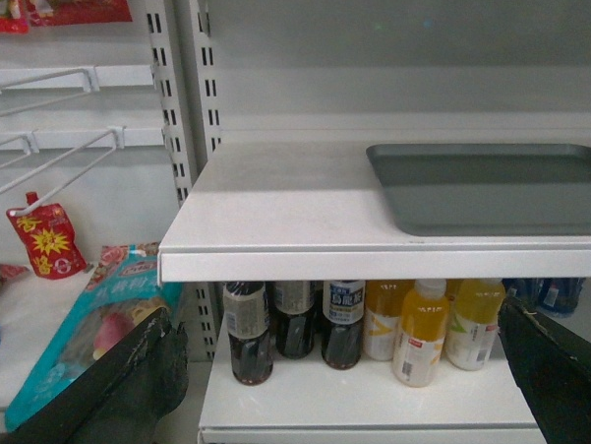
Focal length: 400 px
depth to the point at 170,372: 0.105 m.
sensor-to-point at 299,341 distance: 0.636 m.
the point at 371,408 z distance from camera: 0.574 m.
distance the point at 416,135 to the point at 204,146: 0.381 m.
